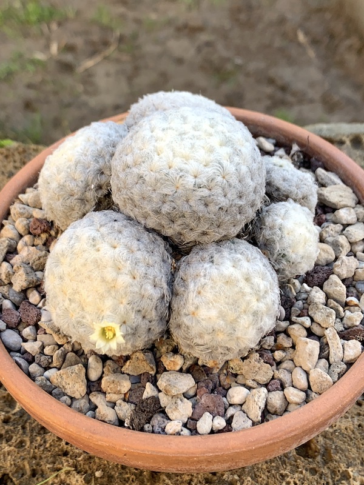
Width of the large cactus ball @ [188, 175] greater than 3.8 cm? Yes or no? -> yes
Distance, the large cactus ball @ [188, 175] to the red lava rock @ [209, 406] in centimeters? -> roughly 10.1 cm
